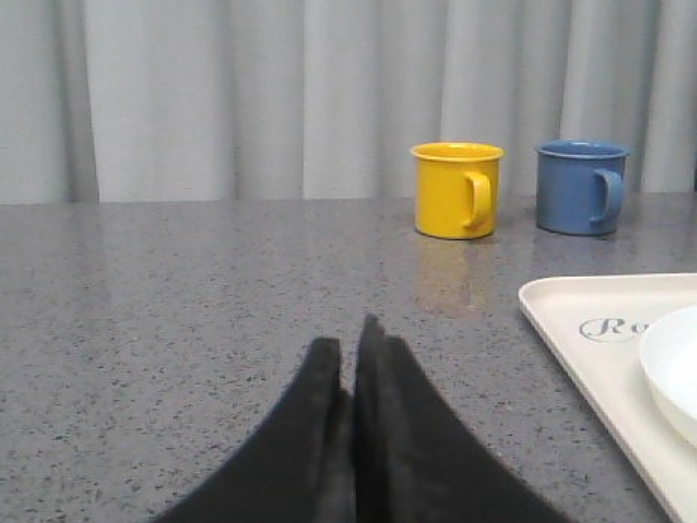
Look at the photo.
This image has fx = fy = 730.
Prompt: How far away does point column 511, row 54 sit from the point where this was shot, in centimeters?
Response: 74.0cm

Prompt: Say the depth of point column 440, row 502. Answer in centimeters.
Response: 7.2cm

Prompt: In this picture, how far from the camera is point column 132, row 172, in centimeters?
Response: 74.7cm

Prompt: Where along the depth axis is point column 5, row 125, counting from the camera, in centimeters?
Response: 72.4cm

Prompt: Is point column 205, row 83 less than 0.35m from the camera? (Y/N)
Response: N

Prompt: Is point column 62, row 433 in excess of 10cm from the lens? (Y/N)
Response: Y

